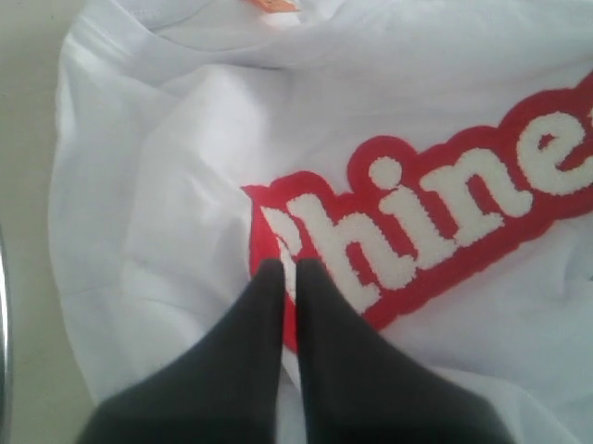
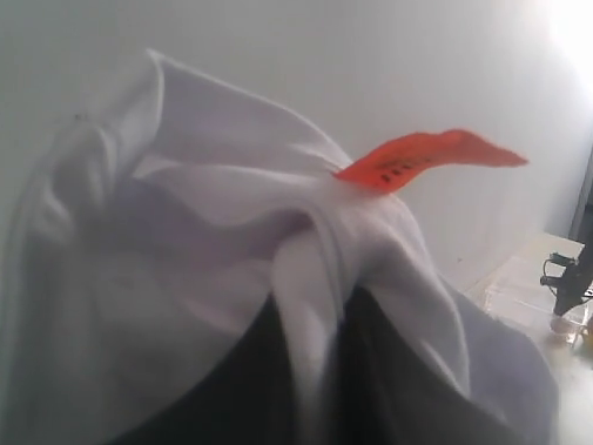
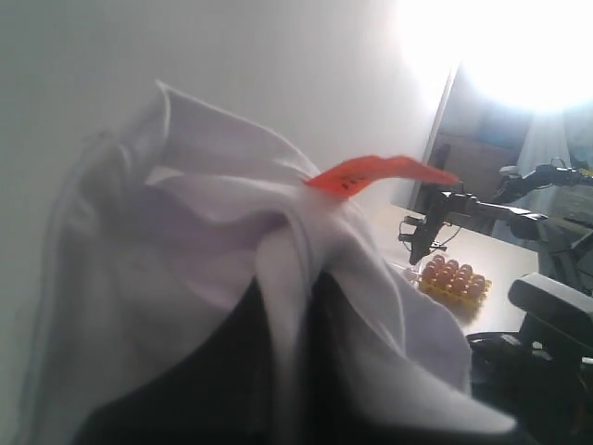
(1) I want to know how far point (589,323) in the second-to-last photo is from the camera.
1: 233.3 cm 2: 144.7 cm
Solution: 2: 144.7 cm
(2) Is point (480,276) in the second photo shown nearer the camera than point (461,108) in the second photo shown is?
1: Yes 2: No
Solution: 2: No
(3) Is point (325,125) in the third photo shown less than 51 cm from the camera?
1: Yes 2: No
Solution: 2: No
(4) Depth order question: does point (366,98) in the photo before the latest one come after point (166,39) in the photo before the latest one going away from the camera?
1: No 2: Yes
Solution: 2: Yes
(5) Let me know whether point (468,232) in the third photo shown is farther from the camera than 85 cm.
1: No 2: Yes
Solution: 2: Yes
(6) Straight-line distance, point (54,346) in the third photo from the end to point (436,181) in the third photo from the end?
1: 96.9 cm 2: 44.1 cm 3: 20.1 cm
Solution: 3: 20.1 cm
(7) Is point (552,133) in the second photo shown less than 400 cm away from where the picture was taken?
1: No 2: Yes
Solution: 2: Yes
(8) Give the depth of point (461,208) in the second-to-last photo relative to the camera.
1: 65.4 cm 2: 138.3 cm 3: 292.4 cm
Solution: 2: 138.3 cm
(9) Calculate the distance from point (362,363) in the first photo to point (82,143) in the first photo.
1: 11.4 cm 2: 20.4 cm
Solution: 2: 20.4 cm
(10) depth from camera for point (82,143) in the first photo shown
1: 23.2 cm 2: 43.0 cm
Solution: 1: 23.2 cm
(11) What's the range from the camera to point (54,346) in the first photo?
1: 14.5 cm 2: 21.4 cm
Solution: 2: 21.4 cm
